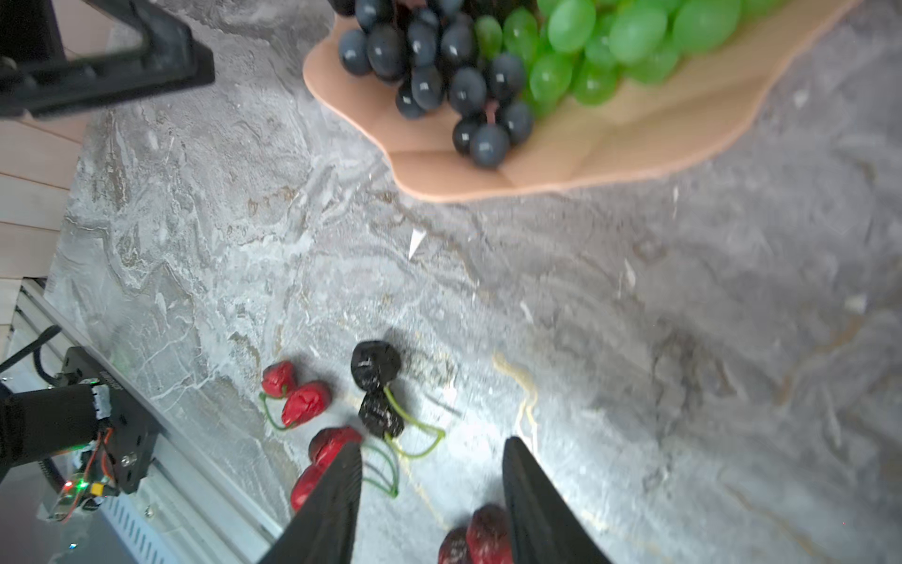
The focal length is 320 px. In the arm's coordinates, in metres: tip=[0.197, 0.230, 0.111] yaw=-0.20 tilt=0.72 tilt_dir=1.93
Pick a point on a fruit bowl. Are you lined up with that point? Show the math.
Fruit bowl: at (659, 128)
Where the gripper would land if lowered straight down: (497, 390)
Error right in the picture ≈ 0.076 m
Error up in the picture ≈ 0.106 m
Picture right, in the arm's axes = (cos(yaw), sin(yaw)) = (cos(-0.20), sin(-0.20)) = (0.980, -0.199)
Picture up, in the arm's axes = (-sin(yaw), cos(yaw)) = (0.199, 0.980)
Move = error right · picture right + error up · picture up = 0.076 · (0.980, -0.199) + 0.106 · (0.199, 0.980) = (0.096, 0.089) m
Goal = tip + move = (0.197, 0.230) + (0.096, 0.089) = (0.293, 0.319) m
Distance to move = √(0.096² + 0.089²) = 0.131 m
Lined up (within 0.02 m)? 0.131 ≥ 0.02, so no
